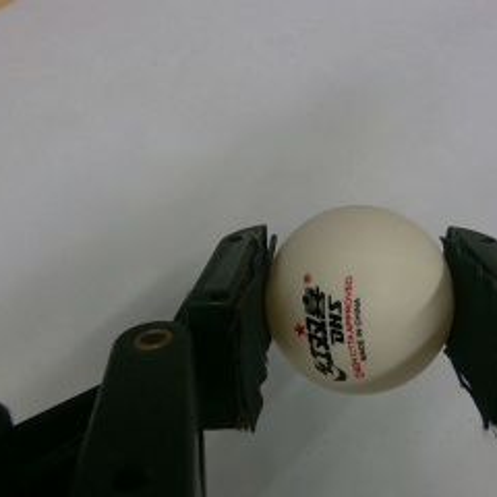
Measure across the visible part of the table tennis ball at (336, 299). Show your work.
True span: about 3.6 cm
Opposite edges: (266, 299), (452, 299)
Span in the image = 452 - 266 = 186 px
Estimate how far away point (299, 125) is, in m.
0.18
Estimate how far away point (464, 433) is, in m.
0.15
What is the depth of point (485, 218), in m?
0.18
